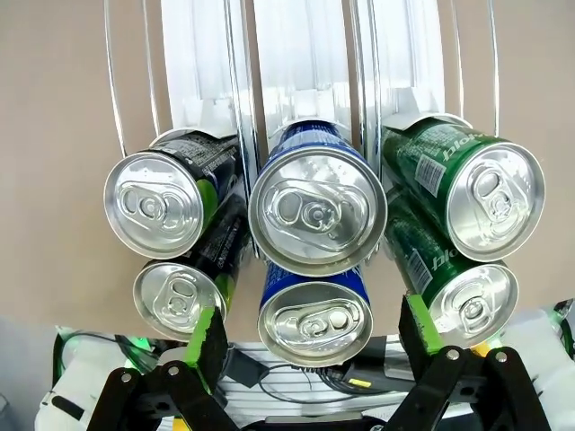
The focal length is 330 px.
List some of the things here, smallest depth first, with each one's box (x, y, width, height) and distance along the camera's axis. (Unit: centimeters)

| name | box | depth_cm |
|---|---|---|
| green can | [383, 118, 161, 144] | 11.2 |
| blue can | [249, 120, 138, 157] | 11.9 |
| green can | [385, 187, 133, 161] | 13.0 |
| black can | [104, 128, 139, 131] | 13.6 |
| blue can | [258, 263, 115, 104] | 13.8 |
| black can | [134, 195, 116, 146] | 15.7 |

